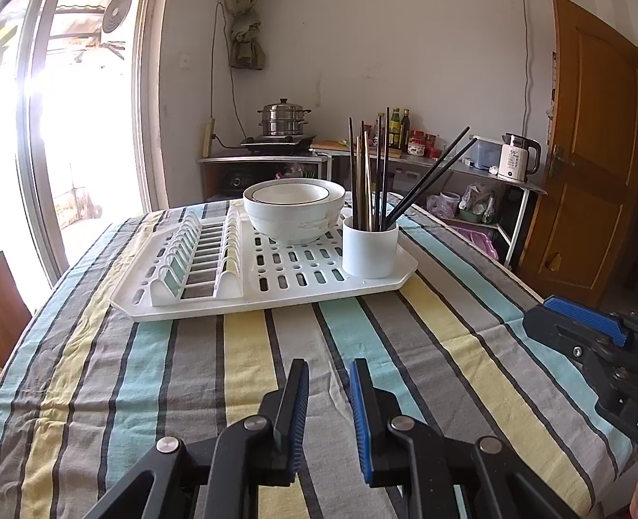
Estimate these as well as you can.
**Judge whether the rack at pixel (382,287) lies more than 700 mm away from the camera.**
no

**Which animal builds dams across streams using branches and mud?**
Beavers build dams across streams using branches and mud.

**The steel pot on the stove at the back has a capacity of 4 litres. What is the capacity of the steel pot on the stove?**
The steel pot has a capacity of 4 litres.

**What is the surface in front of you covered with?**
It is covered with a striped tablecloth.

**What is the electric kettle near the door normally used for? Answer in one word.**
Boiling

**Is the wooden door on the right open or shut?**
It is open

